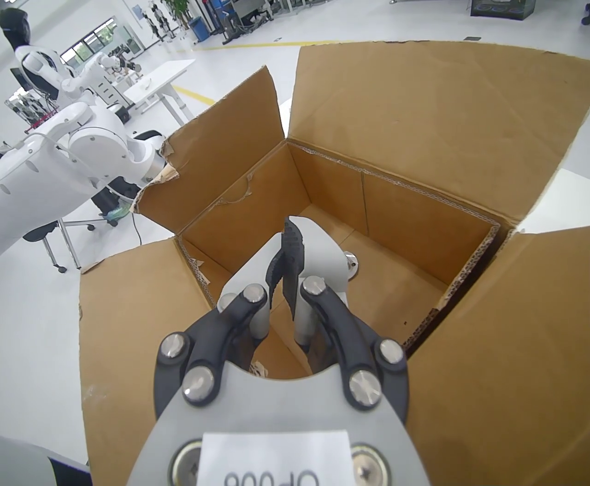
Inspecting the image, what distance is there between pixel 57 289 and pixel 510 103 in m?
2.692

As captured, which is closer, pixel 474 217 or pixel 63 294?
pixel 474 217

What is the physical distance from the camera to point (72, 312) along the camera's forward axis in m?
1.535

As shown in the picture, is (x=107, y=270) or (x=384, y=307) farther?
(x=384, y=307)

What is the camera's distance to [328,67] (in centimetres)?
25.9

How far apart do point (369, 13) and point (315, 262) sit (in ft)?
12.645

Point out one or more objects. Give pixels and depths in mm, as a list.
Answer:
- box walls (415, 115): 198 mm

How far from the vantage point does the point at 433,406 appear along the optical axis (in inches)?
4.78

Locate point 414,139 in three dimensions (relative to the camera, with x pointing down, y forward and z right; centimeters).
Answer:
(-9.1, 20.5, 12.1)

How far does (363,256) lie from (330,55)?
28.1 cm

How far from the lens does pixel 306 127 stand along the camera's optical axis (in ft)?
1.012

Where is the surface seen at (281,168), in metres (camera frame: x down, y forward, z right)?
(-0.110, 0.369, -0.011)

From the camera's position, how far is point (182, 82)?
12.375ft

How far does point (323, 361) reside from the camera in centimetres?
7.8

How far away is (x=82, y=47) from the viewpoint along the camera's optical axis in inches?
156.88

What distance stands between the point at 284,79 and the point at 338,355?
285.8 cm

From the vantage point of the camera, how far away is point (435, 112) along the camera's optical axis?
0.185m

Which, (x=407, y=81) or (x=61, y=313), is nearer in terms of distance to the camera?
(x=407, y=81)
